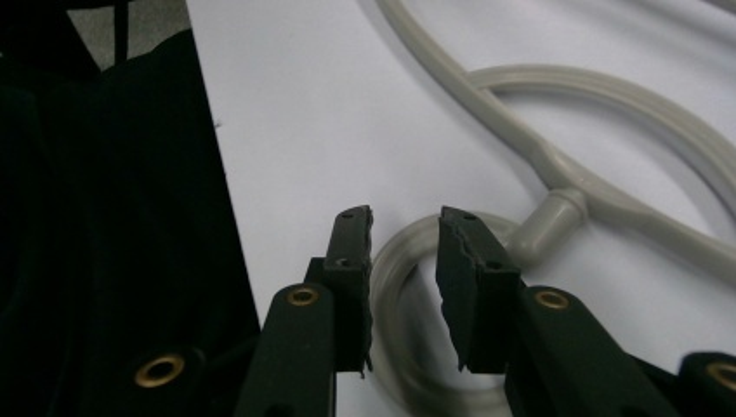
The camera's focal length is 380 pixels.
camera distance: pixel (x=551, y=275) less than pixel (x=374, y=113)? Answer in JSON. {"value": true}
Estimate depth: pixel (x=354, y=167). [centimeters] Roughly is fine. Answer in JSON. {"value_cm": 14}
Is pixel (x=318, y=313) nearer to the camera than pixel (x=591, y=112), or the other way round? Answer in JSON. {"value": "pixel (x=318, y=313)"}
